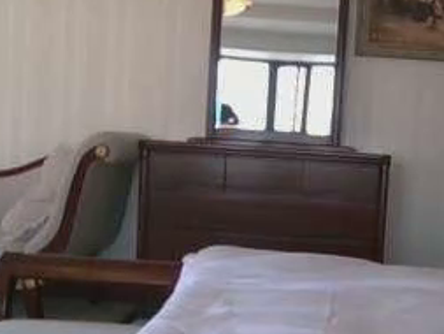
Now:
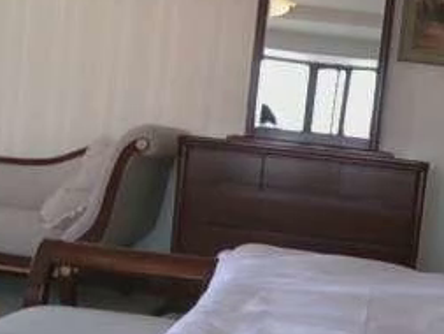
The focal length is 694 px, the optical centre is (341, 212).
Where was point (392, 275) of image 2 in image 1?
[359, 269]
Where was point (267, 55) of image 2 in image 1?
[224, 55]
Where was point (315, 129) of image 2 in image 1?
[276, 127]
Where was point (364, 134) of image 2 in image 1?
[325, 130]
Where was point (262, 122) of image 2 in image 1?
[223, 122]
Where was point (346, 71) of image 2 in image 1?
[306, 67]
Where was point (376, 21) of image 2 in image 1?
[331, 17]
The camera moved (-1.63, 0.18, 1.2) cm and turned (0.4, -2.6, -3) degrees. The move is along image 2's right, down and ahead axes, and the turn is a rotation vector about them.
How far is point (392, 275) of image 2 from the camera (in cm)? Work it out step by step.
Match in image 1: (359, 269)
Lens distortion: small
With the camera's turn undone = (359, 269) rotated by (-0.4, 2.6, 3) degrees = (387, 276)
Parallax in x = 387 − 392 = -5 px, too small to triangulate
Estimated depth ≈ 153.0 cm
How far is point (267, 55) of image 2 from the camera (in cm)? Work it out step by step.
Match in image 1: (224, 55)
Lens distortion: small
With the camera's turn undone = (224, 55) rotated by (-0.4, 2.6, 3) degrees = (264, 56)
Parallax in x = 264 − 267 = -3 px, too small to triangulate
Estimated depth ≈ 357.2 cm
